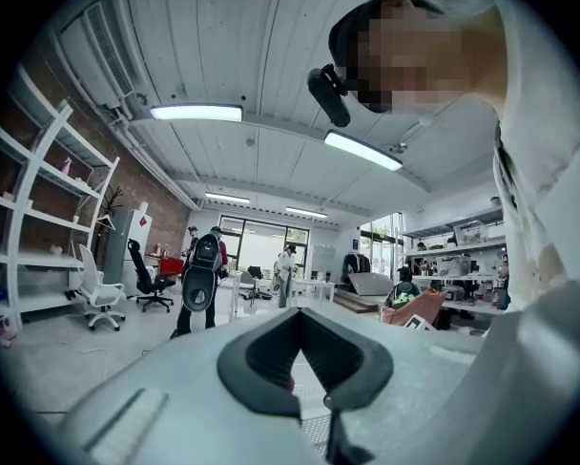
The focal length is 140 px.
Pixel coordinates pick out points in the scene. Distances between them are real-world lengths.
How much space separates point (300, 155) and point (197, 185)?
10.283ft

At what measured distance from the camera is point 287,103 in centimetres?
139.9

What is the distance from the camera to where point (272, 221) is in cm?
530.6

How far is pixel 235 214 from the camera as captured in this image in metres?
5.066

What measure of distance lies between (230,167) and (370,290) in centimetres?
521.4

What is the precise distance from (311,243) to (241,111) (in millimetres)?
4598

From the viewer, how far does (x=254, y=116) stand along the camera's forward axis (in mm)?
1563

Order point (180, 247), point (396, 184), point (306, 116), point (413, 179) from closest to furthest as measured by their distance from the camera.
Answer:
point (306, 116)
point (413, 179)
point (396, 184)
point (180, 247)

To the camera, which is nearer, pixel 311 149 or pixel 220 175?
pixel 311 149

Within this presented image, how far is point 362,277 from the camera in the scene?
177.03 inches

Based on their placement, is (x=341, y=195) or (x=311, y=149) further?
(x=341, y=195)

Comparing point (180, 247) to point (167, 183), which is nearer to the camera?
point (167, 183)

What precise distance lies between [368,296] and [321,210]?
10.153 feet

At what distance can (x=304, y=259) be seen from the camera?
533.4 centimetres

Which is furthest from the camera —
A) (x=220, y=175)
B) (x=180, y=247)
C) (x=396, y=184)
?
(x=180, y=247)

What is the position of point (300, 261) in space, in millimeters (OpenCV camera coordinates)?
(371, 1075, 5287)

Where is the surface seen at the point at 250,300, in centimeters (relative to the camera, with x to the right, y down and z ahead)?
(-100.9, 170.3, 335.9)

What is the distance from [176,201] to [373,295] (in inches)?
264.87

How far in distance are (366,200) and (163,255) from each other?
17.311 ft

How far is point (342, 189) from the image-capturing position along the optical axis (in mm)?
3114

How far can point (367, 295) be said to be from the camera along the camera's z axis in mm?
3911

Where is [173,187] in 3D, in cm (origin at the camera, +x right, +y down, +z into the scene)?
(-294.6, -113.8, 300.2)

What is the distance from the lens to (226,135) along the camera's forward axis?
195.7 cm
